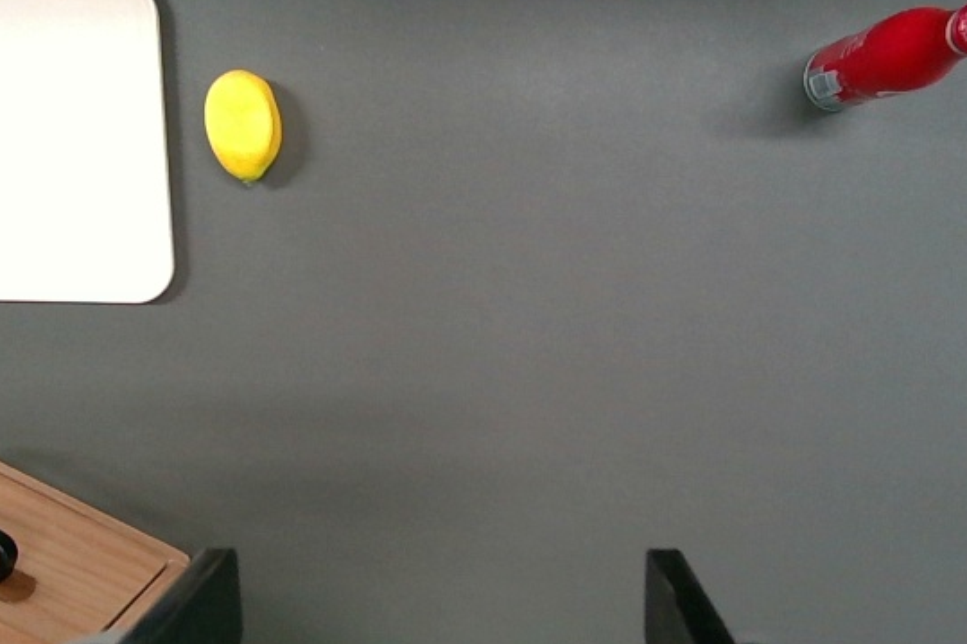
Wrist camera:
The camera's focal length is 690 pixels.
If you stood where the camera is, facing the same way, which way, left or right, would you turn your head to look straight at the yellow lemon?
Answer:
Left
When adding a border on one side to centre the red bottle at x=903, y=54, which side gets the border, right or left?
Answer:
Right
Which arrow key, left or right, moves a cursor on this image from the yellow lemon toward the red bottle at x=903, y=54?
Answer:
Right
